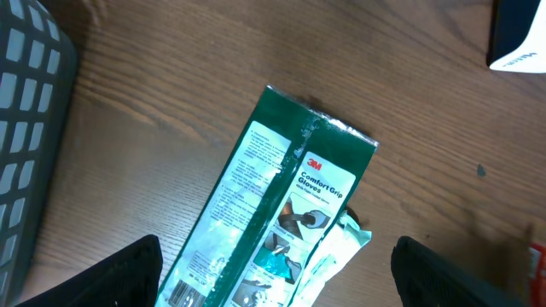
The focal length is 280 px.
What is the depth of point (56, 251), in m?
0.309
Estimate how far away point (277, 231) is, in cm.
29.4
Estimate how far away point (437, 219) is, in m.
0.339
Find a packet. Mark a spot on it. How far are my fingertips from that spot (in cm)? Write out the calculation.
Where the fingertips would meet: pixel (272, 252), depth ≈ 9.5 cm
Packet: pixel (300, 157), depth ≈ 29.9 cm
Forward = object depth - fingertip depth = 29.9 - 9.5 = 20.4 cm
Right of the fingertips ≈ 2.9 cm
Down from the fingertips ≈ -3.0 cm
Total distance = √(forward² + right² + down²) = √(20.4² + 2.9² + (-3.0)²) = 20.8 cm
